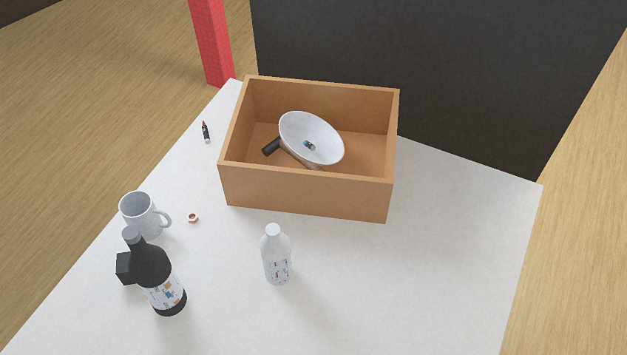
The bowl at pixel column 313, row 133 or the bottle at pixel column 276, row 255: which one is farther away from the camera?
The bowl

What is the distance between the camera and point column 64, row 193, in metres?
2.33 m

Tell me the distance between the camera and the mug at pixel column 147, row 220. In metres, please.
1.17 m

what is distance of point column 558, row 173 to the camera
In metres, please.
2.38 m

